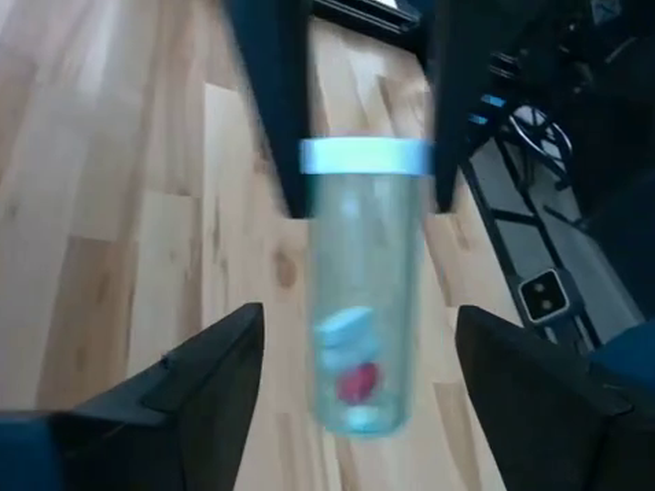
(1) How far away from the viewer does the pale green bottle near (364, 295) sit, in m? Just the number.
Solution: 0.094
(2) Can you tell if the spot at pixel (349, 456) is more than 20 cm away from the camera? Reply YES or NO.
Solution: YES
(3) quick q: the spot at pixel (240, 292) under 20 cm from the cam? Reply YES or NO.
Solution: NO
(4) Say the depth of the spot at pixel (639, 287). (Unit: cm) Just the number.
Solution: 216.1
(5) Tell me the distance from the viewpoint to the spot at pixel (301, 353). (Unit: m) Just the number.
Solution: 0.324
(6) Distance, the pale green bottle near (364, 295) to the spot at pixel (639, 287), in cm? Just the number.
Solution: 257.5
